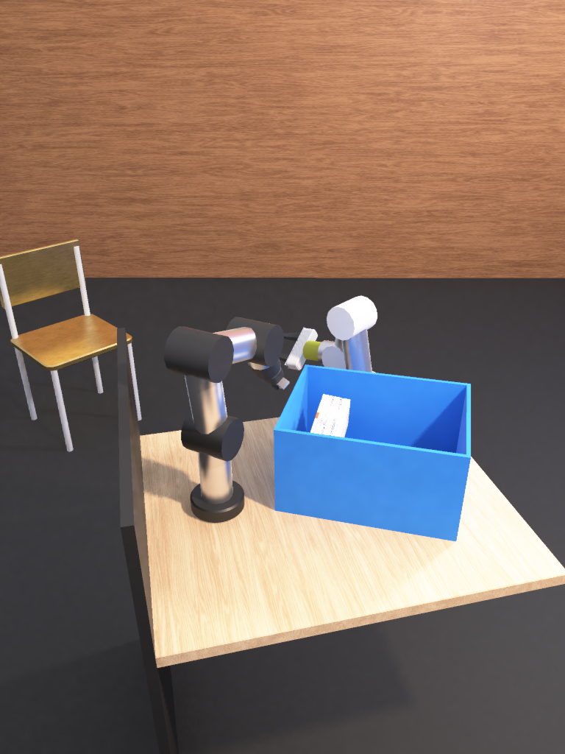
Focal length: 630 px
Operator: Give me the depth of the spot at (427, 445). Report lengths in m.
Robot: 1.59 meters
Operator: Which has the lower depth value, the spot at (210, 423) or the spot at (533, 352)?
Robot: the spot at (210, 423)
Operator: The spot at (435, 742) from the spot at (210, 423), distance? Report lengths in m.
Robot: 1.19 meters
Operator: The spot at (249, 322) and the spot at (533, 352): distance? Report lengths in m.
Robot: 2.95 meters
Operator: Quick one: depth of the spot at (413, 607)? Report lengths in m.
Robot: 1.20 meters
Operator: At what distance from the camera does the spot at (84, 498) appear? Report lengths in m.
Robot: 2.68 meters
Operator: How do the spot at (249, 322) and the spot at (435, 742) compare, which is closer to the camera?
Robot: the spot at (249, 322)
